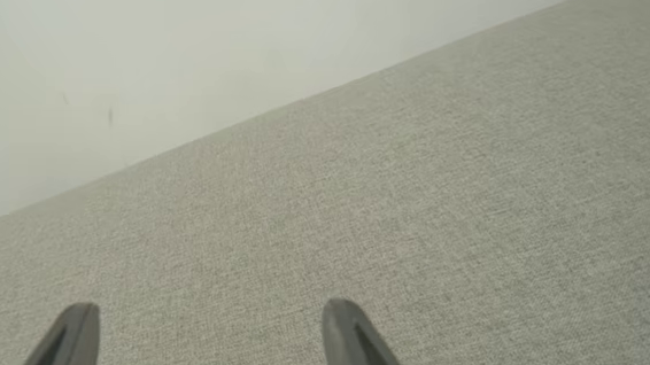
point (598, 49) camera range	37.1 cm
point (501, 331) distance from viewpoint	20.1 cm
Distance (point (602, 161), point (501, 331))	10.8 cm
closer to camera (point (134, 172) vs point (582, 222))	Point (582, 222)
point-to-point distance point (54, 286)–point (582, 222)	25.9 cm
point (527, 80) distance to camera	35.7 cm
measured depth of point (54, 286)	29.3 cm
